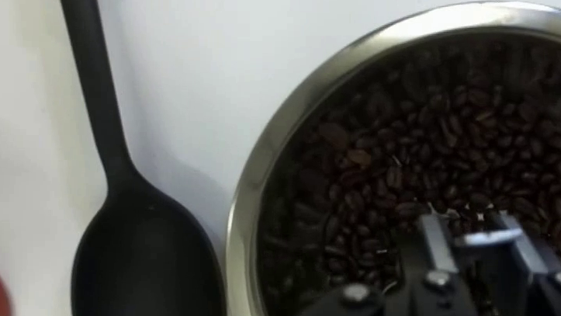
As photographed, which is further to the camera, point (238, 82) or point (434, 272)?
point (238, 82)

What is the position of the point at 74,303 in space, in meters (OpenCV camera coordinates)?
(-0.093, 0.067, 0.273)

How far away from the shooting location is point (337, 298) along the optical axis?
0.383 ft

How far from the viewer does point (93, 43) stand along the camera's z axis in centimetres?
26.4

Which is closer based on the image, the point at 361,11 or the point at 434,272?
the point at 434,272

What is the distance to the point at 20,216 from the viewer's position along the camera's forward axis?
306 millimetres

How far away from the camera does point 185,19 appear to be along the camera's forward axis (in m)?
0.284

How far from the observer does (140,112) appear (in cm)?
29.2

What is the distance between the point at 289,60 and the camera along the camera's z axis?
11.04 inches

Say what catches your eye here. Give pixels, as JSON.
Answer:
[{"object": "dark beans", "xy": [455, 160]}]

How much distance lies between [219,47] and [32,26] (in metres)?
0.088

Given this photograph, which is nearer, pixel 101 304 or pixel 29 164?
pixel 101 304

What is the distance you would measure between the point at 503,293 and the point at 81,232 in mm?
227

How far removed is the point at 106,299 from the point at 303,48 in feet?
0.488

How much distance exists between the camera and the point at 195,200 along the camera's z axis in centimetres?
29.6

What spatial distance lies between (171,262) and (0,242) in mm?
98

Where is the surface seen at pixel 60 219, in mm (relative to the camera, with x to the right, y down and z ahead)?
(-109, 31, 304)

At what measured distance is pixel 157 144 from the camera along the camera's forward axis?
29.4 cm
